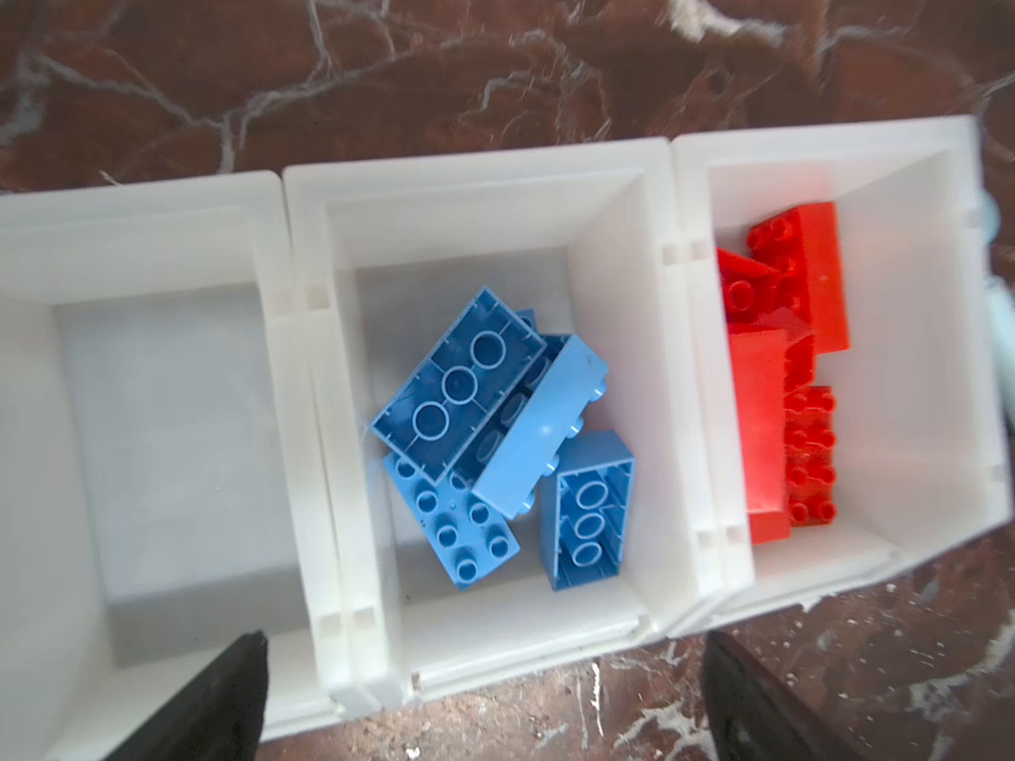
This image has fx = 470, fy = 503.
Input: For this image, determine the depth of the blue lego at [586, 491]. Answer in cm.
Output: ~19.0 centimeters
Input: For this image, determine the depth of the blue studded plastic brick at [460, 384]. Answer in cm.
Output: ~17.6 centimeters
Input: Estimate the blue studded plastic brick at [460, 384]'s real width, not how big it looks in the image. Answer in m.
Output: ~0.032 meters
